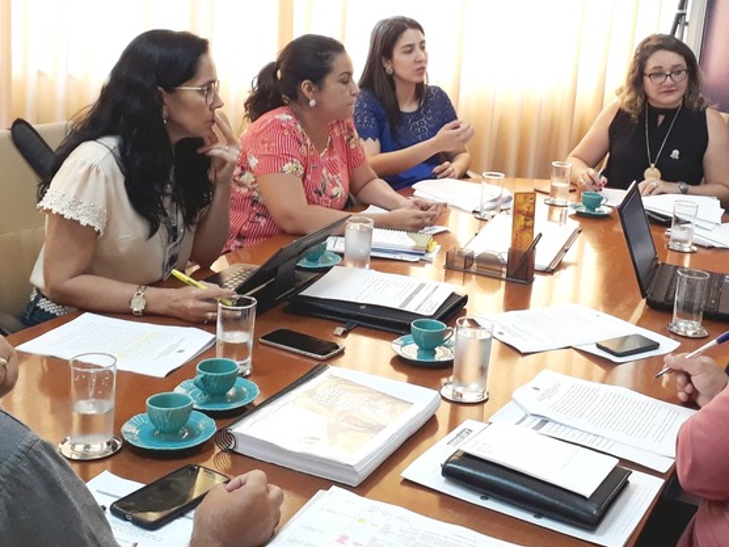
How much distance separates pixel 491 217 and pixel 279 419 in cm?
163

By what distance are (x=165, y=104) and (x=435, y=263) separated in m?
0.80

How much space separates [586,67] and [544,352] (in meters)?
3.29

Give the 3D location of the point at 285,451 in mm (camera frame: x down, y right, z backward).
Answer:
(261, -114, -1436)

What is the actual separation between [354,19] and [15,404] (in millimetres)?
3007

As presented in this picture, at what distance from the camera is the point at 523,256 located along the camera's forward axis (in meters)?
2.40

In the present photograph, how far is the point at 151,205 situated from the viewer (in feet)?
7.66

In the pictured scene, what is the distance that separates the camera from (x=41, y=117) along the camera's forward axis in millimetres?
3721

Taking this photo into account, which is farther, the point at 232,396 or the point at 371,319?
the point at 371,319

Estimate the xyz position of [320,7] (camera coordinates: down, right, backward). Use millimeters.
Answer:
(-1178, -194, -4171)

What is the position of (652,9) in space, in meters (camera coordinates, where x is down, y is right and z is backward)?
(-1.42, 1.55, -4.91)

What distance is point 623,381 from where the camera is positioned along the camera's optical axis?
184cm

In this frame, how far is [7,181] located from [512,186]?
1738 mm

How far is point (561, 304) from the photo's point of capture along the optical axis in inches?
88.8

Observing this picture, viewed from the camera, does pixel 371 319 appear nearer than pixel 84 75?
Yes

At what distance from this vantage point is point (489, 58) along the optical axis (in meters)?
4.64

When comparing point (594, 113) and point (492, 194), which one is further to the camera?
point (594, 113)

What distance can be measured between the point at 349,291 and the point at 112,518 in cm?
96

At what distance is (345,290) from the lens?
2170 mm

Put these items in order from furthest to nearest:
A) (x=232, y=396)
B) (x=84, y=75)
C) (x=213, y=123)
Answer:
(x=84, y=75), (x=213, y=123), (x=232, y=396)

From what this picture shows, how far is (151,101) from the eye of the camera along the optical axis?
7.65 ft

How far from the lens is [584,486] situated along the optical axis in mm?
1355

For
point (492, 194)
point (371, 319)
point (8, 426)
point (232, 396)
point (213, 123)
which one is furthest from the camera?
point (492, 194)
